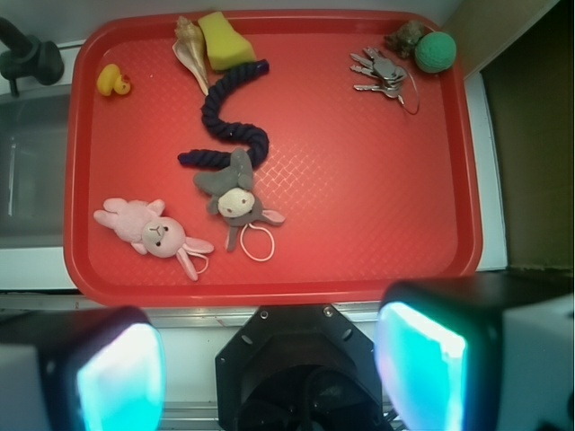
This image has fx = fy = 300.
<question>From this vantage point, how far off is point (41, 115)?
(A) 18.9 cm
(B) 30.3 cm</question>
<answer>B</answer>
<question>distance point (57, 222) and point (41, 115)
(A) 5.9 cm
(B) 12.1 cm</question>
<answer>B</answer>
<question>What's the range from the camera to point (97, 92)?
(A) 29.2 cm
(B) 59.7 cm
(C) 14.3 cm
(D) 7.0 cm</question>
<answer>A</answer>
